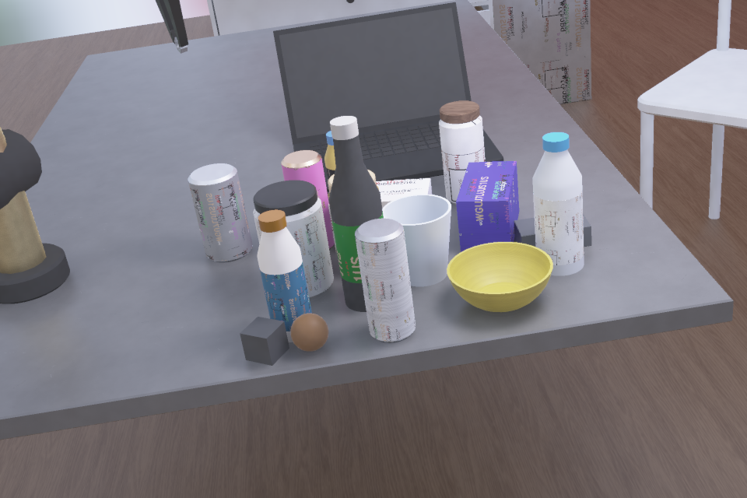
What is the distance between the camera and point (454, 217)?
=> 1.30 m
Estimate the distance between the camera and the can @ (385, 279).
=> 1.00 m
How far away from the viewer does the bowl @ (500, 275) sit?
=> 1.12 m
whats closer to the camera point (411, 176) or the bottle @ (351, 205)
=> the bottle @ (351, 205)
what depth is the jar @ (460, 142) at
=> 1.28 m
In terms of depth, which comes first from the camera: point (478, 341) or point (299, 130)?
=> point (478, 341)
